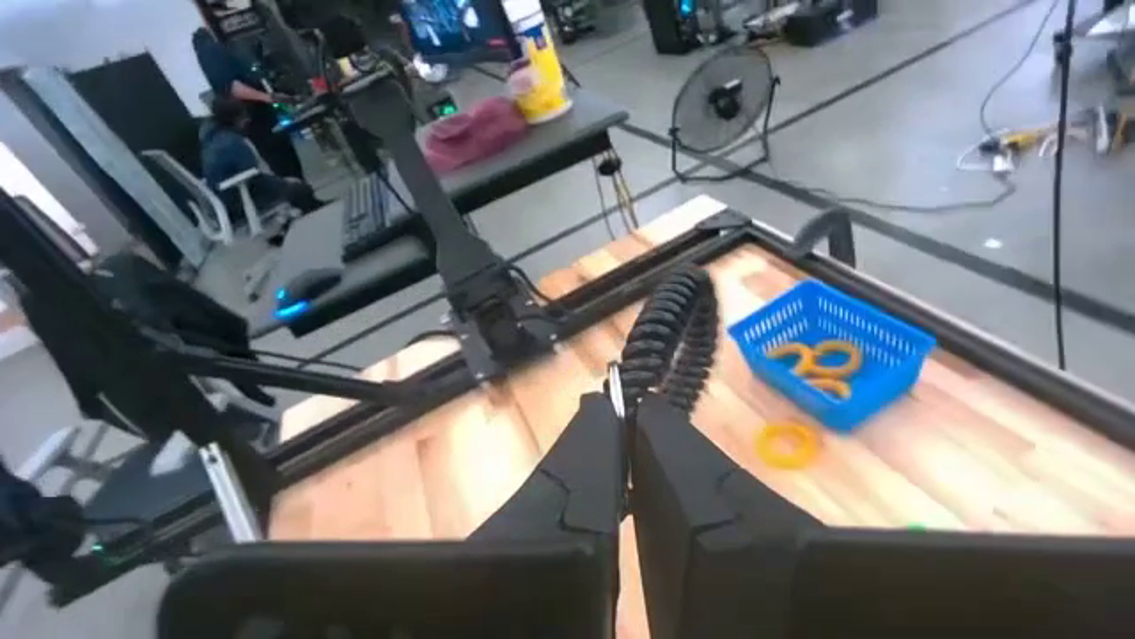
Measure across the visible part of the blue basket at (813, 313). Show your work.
Actual span ≈ 15.6 cm
Opposite edges: (753, 314), (902, 393)
Span in the image = √((902 − 753)² + (393 − 314)²) = 169 px
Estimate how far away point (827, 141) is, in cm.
285.2
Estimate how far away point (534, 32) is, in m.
1.026
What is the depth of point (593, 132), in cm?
101.1
